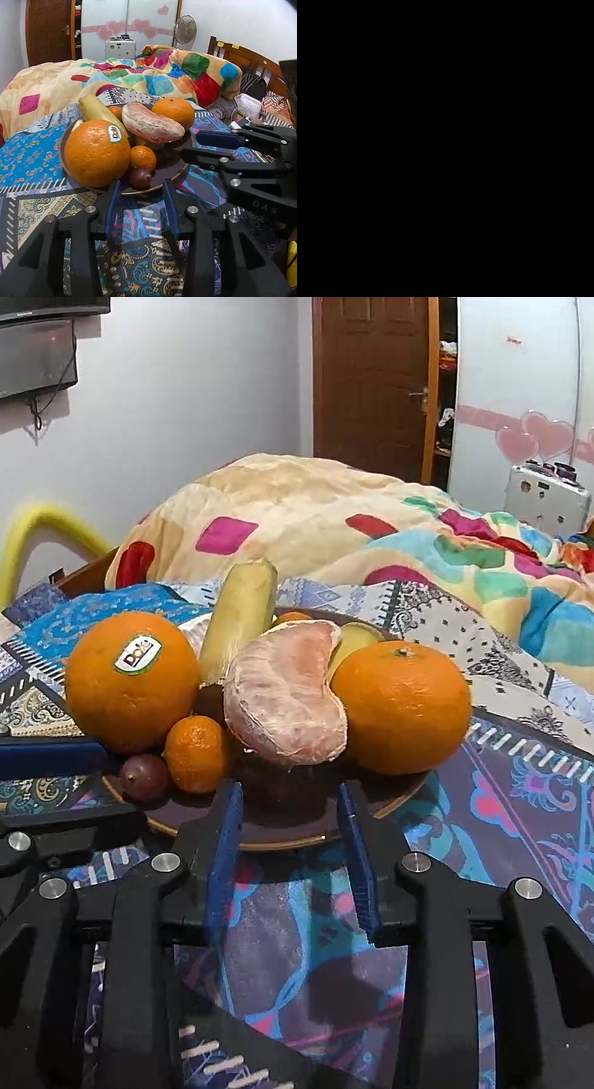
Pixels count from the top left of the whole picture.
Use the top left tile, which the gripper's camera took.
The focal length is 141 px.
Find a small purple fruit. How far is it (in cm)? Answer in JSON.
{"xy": [140, 177], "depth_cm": 13.3}
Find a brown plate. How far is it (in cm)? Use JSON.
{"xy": [176, 174], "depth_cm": 15.0}
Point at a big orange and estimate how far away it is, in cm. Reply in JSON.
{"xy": [96, 153], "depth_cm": 11.1}
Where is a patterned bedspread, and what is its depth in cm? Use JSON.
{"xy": [28, 160], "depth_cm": 17.4}
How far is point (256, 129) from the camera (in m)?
0.125
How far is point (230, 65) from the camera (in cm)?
47.1
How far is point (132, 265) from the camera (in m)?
0.095
